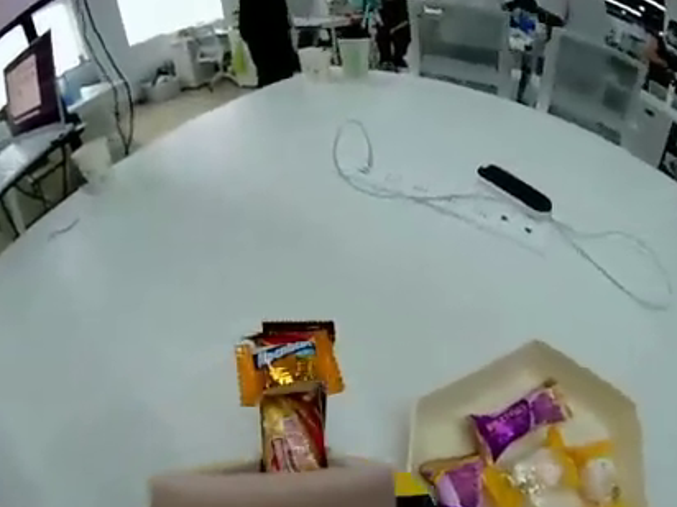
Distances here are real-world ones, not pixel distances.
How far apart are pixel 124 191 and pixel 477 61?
150.7cm

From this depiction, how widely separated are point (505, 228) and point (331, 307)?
23.4 centimetres

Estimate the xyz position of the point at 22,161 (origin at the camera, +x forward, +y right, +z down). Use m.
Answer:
(0.484, -0.642, -0.227)

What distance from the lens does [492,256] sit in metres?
0.348

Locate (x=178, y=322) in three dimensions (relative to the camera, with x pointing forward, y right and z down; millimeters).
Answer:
(297, -150, 63)

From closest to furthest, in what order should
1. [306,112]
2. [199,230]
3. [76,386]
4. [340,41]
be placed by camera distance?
[76,386], [199,230], [306,112], [340,41]

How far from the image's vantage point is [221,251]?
367 millimetres

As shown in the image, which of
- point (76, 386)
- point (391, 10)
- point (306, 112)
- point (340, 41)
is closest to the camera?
point (76, 386)

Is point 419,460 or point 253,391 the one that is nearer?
point 253,391

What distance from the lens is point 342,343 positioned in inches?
10.90

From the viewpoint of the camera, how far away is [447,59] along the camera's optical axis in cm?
138.0

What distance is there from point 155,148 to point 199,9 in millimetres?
4800

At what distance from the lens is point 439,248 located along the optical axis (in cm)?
35.8

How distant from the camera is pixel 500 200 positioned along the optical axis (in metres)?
0.424

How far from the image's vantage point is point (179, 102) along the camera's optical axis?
3.512 metres

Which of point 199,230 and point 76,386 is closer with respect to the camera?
point 76,386

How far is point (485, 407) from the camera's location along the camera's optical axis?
0.220 metres

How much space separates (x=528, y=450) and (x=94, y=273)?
483 millimetres

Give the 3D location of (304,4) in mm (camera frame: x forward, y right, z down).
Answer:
(4483, -374, -4021)

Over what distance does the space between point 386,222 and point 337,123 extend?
1.027 ft

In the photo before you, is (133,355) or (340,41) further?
(340,41)

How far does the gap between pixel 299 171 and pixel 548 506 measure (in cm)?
47.5

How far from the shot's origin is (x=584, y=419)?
0.200 metres
